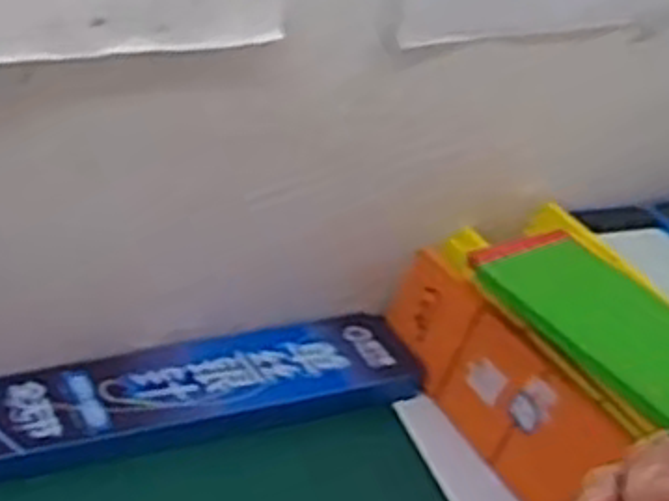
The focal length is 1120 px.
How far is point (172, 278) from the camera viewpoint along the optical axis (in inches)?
32.46

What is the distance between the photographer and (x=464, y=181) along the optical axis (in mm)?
905

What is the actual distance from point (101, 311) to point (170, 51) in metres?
0.205

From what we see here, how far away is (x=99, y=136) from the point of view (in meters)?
0.766

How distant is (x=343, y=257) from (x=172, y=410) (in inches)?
7.48

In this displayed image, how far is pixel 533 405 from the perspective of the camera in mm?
771

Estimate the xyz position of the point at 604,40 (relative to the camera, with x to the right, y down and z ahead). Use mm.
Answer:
(189, -151, 895)

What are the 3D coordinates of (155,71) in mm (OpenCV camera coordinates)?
(-121, -119, 756)

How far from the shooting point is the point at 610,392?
72.4cm

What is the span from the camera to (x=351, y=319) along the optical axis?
90.5 centimetres

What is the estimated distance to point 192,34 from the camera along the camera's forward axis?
0.714 metres

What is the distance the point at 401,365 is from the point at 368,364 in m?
0.025

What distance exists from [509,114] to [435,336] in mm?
174

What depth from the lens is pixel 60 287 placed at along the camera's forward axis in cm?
78.9

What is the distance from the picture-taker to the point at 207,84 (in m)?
0.769

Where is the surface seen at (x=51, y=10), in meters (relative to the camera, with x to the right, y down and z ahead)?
(-0.168, -0.142, 0.658)
